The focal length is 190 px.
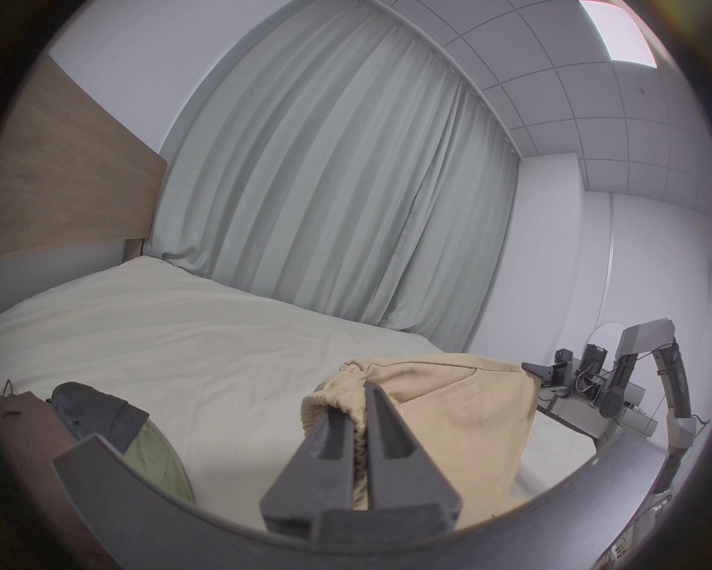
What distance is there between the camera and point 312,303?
1.153 m

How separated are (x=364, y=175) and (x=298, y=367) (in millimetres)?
1081

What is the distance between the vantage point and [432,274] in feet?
4.773

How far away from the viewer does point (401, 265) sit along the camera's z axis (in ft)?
4.240

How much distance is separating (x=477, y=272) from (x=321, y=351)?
1.726 m

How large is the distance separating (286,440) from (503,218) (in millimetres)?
2489

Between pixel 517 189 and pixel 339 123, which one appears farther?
pixel 517 189

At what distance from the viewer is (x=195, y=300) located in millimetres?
554

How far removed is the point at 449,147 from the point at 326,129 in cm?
99.9

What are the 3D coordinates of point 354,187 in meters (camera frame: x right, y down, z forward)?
(-0.007, -0.580, 1.059)

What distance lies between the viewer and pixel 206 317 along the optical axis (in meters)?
0.505

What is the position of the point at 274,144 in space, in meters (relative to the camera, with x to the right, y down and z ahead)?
(-0.419, -0.726, 0.802)

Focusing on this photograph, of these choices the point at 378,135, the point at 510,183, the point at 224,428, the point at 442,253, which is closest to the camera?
the point at 224,428

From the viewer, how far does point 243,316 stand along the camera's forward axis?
64.4cm

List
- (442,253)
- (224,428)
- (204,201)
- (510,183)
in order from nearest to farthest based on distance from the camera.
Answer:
(224,428), (204,201), (442,253), (510,183)

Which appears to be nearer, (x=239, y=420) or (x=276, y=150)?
(x=239, y=420)

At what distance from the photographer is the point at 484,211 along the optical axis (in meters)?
1.564

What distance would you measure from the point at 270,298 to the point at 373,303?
2.184ft

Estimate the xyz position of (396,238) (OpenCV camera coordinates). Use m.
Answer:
(0.276, -0.317, 1.269)

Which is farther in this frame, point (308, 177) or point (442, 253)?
point (442, 253)

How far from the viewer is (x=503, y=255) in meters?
1.784

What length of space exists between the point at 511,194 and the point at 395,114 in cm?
169.9

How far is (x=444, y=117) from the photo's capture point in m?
1.165
